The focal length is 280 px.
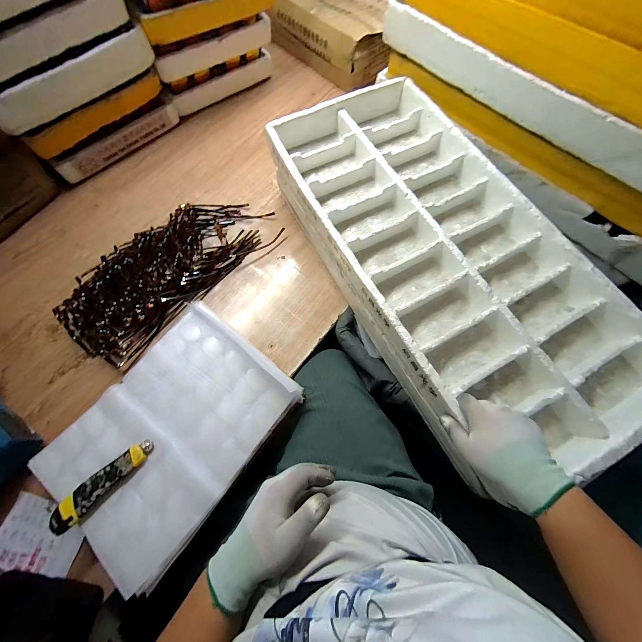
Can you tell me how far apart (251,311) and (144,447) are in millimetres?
316

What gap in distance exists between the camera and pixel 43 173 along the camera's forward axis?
68.8 cm

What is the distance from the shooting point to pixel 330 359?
61.5 cm

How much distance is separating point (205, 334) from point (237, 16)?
839 millimetres

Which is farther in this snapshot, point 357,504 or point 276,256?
point 276,256

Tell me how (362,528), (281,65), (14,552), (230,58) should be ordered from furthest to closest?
(281,65), (230,58), (14,552), (362,528)

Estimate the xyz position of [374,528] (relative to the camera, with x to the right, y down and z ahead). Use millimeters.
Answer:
(64, 248, 342)

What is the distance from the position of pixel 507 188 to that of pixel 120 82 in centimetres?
90.8

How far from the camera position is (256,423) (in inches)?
19.30

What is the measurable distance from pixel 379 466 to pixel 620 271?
0.663 m

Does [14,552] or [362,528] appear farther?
[14,552]

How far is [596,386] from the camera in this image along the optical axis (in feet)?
1.632

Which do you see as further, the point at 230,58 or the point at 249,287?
the point at 230,58

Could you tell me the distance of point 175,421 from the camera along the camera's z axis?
49.6cm

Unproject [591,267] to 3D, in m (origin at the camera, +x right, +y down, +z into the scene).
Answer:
(0.478, -0.095, 0.505)

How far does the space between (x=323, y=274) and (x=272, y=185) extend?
1.007 ft

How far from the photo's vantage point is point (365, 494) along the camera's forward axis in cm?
40.2

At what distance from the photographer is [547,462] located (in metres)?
0.335

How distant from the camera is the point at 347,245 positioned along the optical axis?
52.5cm

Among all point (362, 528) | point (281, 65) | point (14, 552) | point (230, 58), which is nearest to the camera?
point (362, 528)

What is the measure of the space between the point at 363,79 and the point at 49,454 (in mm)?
1250

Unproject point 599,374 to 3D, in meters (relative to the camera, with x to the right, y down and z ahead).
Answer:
(0.489, 0.094, 0.503)

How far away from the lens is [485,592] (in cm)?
24.9
